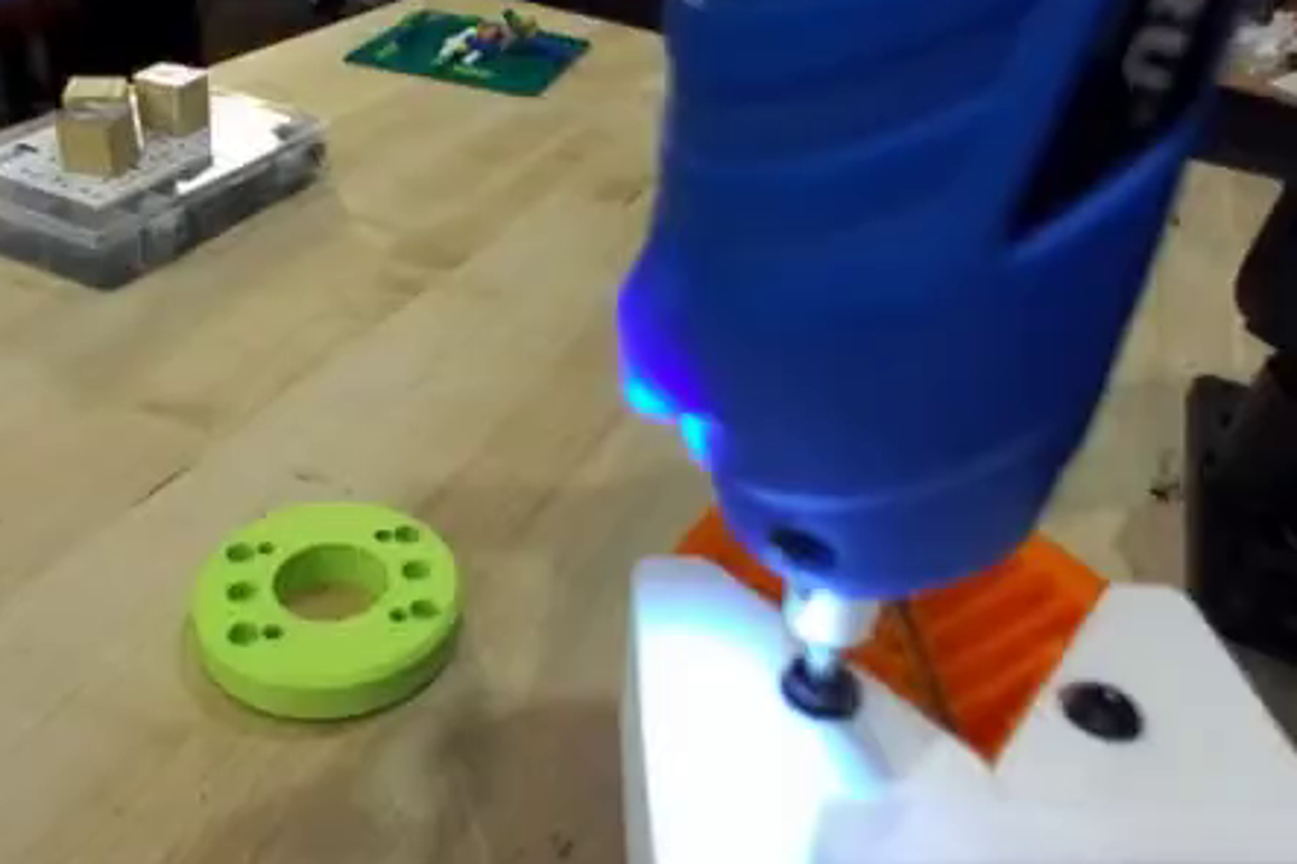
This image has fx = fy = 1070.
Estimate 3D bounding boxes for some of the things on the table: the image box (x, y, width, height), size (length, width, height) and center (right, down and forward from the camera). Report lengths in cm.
1. green plastic ring: [190, 504, 270, 214]; [8.4, 8.3, 2.1]; [-10.8, 6.2, 35.7] cm

